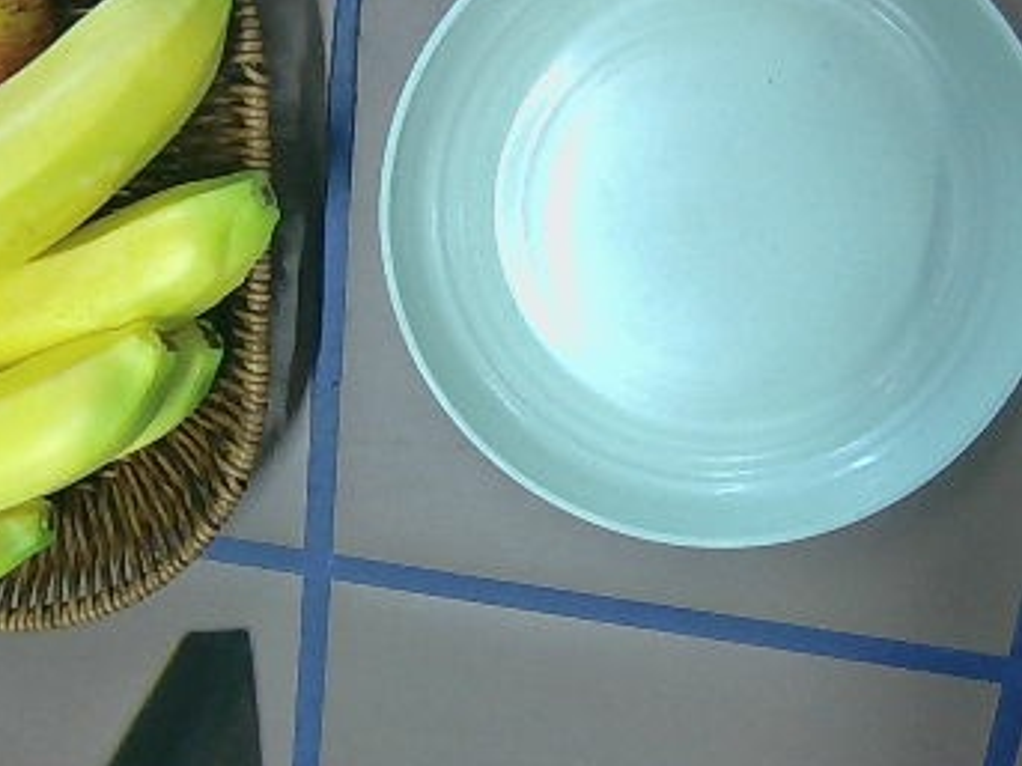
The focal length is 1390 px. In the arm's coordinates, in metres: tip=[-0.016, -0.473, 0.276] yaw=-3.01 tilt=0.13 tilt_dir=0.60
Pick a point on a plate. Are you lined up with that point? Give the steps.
Plate: pixel (722, 201)
Where the gripper would land: (731, 211)
Error right in the image ≈ -0.003 m
Error up in the image ≈ 0.003 m
Image right, in the arm's axes = (cos(yaw), sin(yaw)) = (cos(-3.01), sin(-3.01)) = (-0.991, -0.131)
Image up, in the arm's axes = (-sin(yaw), cos(yaw)) = (0.131, -0.991)
Move = error right · image right + error up · image up = -0.003 · (-0.991, -0.131) + 0.003 · (0.131, -0.991) = (0.003, -0.003) m
Target = tip + move = (-0.016, -0.473) + (0.003, -0.003) = (-0.013, -0.476) m
Length of the move = √(0.003² + (-0.003)²) = 0.004 m
Lined up (within 0.02 m)? 0.004 < 0.02, so yes
